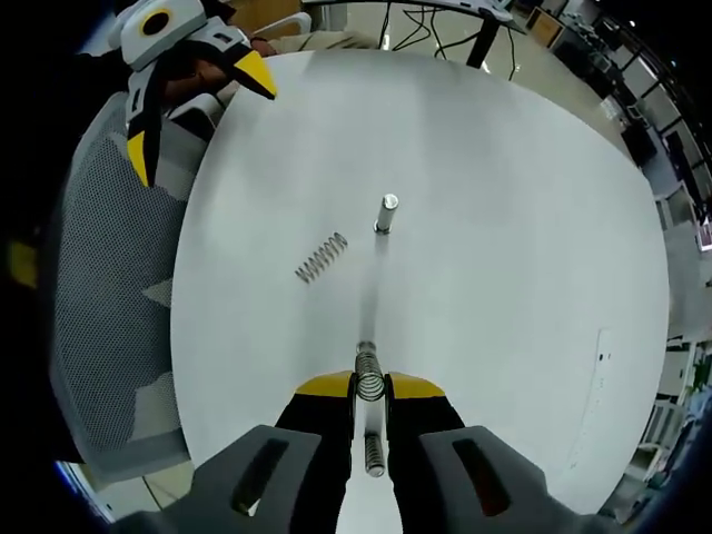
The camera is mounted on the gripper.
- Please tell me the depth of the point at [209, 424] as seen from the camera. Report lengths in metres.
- 0.180m
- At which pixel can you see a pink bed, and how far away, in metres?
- I can't answer that: there isn't a pink bed in the photo.
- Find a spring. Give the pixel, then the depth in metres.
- [369, 384], 0.119m
